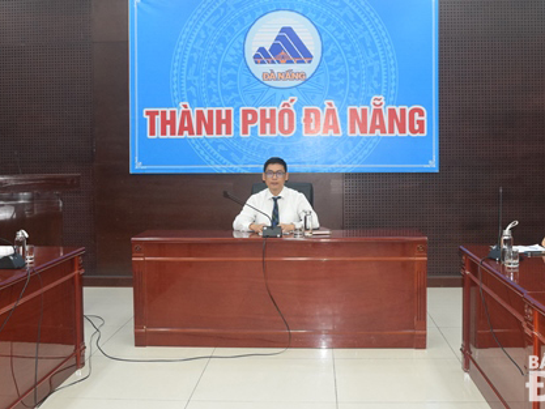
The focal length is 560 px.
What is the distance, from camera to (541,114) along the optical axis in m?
4.96

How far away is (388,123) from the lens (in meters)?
4.96

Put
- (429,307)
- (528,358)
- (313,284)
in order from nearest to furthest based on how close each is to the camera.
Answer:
(528,358)
(313,284)
(429,307)

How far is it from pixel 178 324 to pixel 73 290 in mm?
679

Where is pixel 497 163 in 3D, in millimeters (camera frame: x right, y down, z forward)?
(2035, -367, 5021)

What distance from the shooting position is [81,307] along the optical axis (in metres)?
3.19

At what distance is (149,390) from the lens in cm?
287

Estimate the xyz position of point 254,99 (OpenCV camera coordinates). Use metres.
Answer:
(-0.16, -0.94, 5.03)

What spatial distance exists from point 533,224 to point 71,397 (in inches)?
162

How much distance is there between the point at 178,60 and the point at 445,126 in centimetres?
247

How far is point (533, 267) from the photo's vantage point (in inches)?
101

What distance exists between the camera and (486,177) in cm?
504

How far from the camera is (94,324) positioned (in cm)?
410

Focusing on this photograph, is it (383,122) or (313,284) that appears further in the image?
(383,122)

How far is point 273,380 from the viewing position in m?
2.96

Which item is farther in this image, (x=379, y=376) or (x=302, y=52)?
(x=302, y=52)

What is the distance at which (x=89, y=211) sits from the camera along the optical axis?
209 inches

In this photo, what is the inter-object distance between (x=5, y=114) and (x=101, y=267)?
1.68 metres

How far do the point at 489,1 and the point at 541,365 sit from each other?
3946 millimetres

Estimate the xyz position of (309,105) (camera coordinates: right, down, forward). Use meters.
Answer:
(0.33, -0.89, 4.99)

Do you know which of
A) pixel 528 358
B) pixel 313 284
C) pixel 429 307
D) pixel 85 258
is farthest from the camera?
pixel 85 258

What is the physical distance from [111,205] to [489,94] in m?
3.60

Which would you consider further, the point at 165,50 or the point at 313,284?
the point at 165,50
